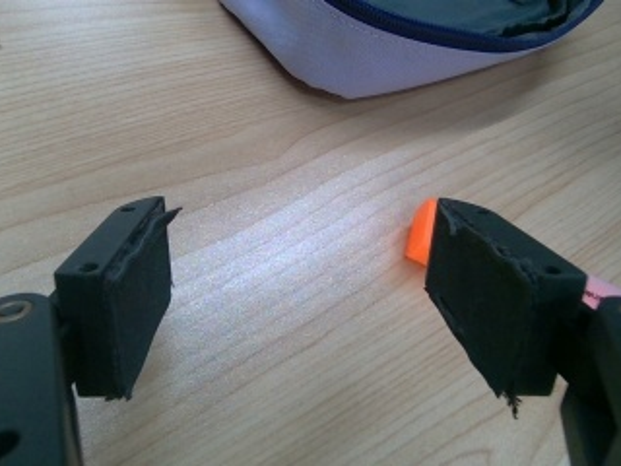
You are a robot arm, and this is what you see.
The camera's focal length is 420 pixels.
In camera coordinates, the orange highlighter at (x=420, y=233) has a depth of 15 centimetres.
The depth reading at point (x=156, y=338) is 12 centimetres.
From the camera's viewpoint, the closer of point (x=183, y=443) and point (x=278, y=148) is point (x=183, y=443).
